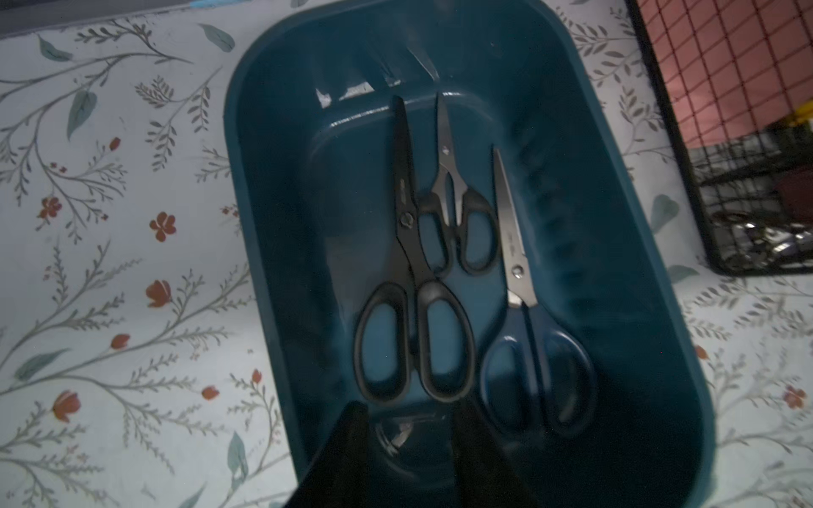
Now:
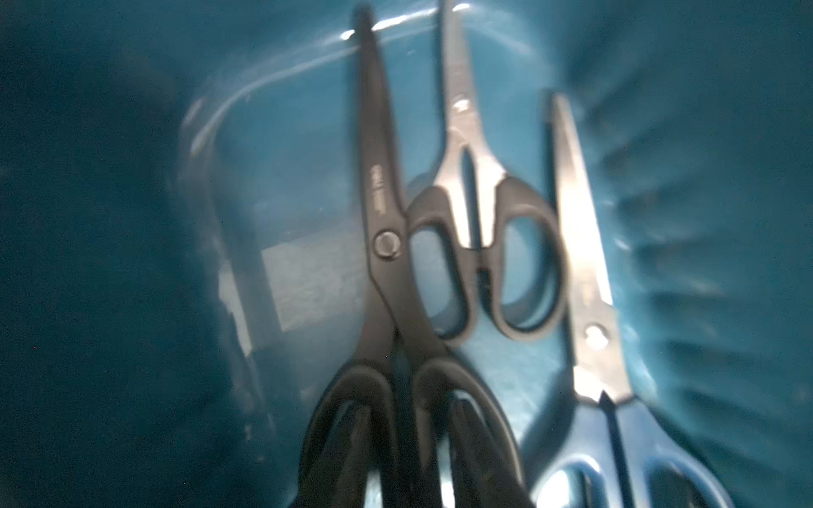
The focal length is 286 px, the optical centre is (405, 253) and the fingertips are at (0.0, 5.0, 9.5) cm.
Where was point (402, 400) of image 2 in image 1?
[412, 305]
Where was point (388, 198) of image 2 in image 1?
[408, 196]
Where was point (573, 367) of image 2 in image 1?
[501, 289]
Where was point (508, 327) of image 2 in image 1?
[469, 269]
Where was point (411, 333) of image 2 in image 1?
[418, 269]
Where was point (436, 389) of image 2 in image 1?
[431, 299]
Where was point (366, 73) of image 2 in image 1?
[398, 130]
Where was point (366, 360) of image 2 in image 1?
[392, 282]
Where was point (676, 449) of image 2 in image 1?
[561, 330]
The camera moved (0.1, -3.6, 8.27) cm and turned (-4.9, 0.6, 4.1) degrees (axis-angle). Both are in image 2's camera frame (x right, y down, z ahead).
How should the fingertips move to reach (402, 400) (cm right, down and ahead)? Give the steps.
Match in image 1: (412, 305)
Lens distortion: small
Corrected for the turn = (412, 305) rotated by (4.9, -0.6, -4.1) degrees = (412, 280)
Shift in y = 280 - 400 = -120 px
Pixels from centre = 280 - 253 = 27 px
Depth = (focal length * move down - pixels from centre * move ahead) / shift = (286 * (-3.6) - 27 * 8.27) / (-120) = (-1029.6 - 223.29) / (-120) = -1252.89 / (-120) = 10.4 cm
Right of the camera ~ -0.1 cm
Down from the camera ~ 5.0 cm
From the fingertips = (right, down, depth) - fingertips = (-0.1, 5.0, 10.4) - (0.0, 5.0, 9.5) = (-0.1, 0.0, 0.9) cm
Between the fingers? maybe
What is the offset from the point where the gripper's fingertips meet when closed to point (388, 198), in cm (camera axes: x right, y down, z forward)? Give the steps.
Match in image 1: (408, 196)
Lens distortion: small, but non-square pixels can throw off triangulation
Depth ~ 10.0 cm
Right of the camera = (x - centre x) * depth / focal length = (388 - 405) * 10.0 / 286 = -0.6 cm
Down from the camera = (y - centre y) * depth / focal length = (198 - 253) * 10.0 / 286 = -1.9 cm
From the fingertips = (right, down, depth) - fingertips = (-0.6, -1.9, 10.0) - (0.0, 5.0, 9.5) = (-0.6, -6.9, 0.5) cm
Between the fingers? no
